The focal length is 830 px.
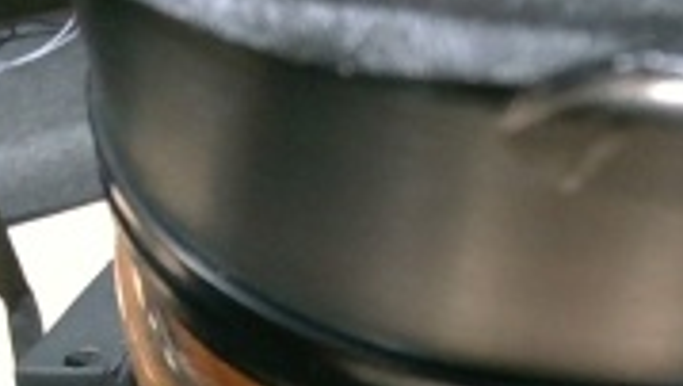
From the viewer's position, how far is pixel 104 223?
0.37 metres

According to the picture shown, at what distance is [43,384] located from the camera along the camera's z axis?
0.240 feet

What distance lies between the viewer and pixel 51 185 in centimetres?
141.5

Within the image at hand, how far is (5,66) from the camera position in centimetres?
181.5

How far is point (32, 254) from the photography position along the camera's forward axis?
1.173 feet

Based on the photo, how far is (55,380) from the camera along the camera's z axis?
7.3 centimetres
